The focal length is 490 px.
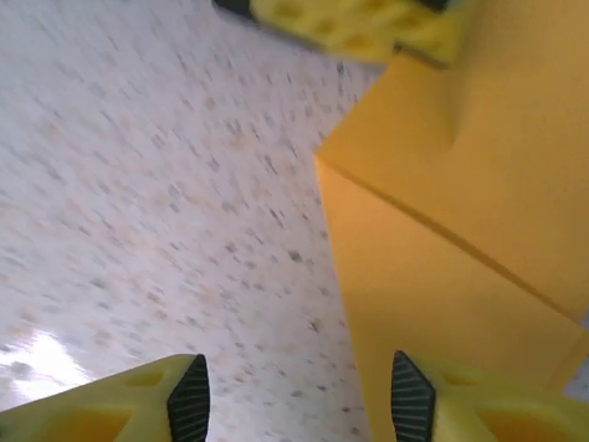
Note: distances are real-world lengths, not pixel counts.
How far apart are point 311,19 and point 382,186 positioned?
54mm

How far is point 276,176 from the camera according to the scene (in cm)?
17.8

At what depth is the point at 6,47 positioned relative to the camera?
0.200 metres

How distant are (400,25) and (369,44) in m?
0.016

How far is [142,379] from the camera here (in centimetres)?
8.0

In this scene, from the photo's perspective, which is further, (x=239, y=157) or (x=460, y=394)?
(x=239, y=157)

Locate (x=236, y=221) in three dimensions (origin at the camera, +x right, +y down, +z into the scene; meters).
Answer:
(-0.021, 0.000, 0.175)

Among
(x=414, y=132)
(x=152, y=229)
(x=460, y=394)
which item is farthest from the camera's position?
(x=152, y=229)

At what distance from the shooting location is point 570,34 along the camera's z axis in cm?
15.9

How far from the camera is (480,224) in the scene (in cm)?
15.3

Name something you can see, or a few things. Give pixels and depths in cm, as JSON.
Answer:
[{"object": "paper sheet", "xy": [516, 144], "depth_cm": 15.7}]

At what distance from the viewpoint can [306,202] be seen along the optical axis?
17.4 centimetres

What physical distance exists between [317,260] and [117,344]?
7.5 cm

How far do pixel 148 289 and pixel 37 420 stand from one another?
106mm

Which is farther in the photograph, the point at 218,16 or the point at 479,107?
the point at 218,16

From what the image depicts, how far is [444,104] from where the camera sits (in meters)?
0.153

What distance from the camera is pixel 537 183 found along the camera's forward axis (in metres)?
0.156

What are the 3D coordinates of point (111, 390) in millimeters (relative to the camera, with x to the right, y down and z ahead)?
(-28, 26, 75)
